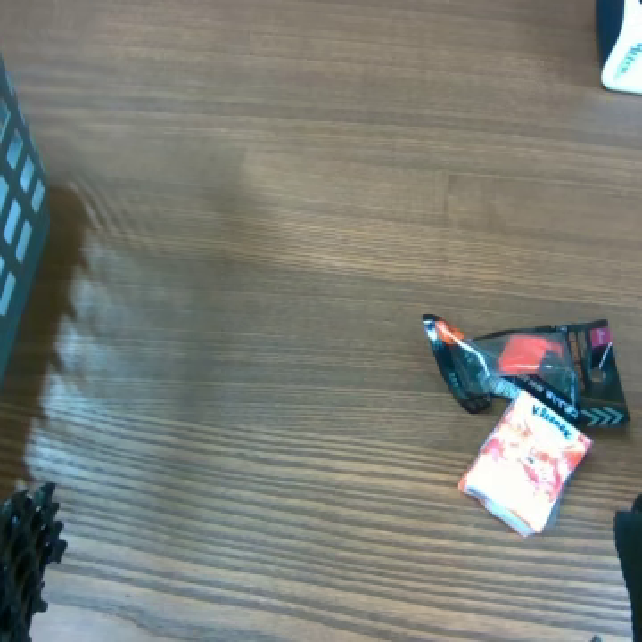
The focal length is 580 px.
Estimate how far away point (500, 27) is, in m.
0.539
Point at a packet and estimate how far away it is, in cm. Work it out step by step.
Position in the image: (551, 362)
Edge pixels: (439, 367), (617, 374)
Span in pixels = sqrt((617 - 439)**2 + (374 - 367)**2) = 178 px
Actual span ~ 12.5 cm
Distance = focal length * actual span / span in pixels = 580 * 12.5 / 178 = 40.7 cm
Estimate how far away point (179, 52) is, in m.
0.496
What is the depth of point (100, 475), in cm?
35.7
